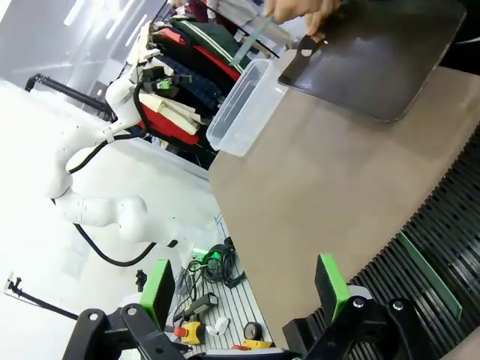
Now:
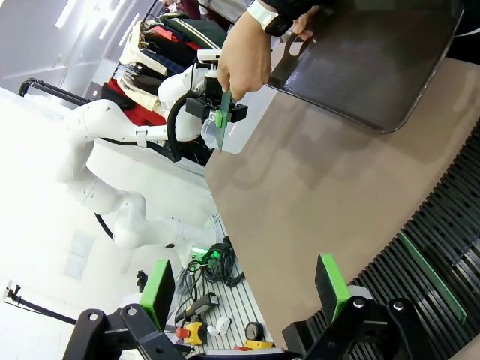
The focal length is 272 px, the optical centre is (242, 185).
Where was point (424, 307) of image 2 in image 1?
[421, 304]
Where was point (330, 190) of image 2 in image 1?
[332, 193]
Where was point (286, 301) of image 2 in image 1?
[287, 300]
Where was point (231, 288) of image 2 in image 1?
[230, 288]
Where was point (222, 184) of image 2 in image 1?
[225, 186]
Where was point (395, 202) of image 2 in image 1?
[395, 205]
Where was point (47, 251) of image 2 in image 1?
[47, 247]
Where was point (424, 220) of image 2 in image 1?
[423, 221]
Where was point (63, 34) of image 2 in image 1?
[71, 32]
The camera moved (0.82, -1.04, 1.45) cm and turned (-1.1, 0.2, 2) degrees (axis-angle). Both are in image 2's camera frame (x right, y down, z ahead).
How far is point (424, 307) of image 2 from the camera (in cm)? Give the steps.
In image 1: (421, 304)
Lens distortion: too large to triangulate
Depth by eye ≈ 24.8 cm
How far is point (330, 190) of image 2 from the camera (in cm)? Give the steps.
In image 1: (332, 193)
Lens distortion: small
With the camera's turn undone = (332, 193) rotated by (1.1, -0.2, -2) degrees = (331, 185)
Shift in y = 185 − 190 = -5 px, too small to triangulate
Depth by eye ≈ 47.6 cm
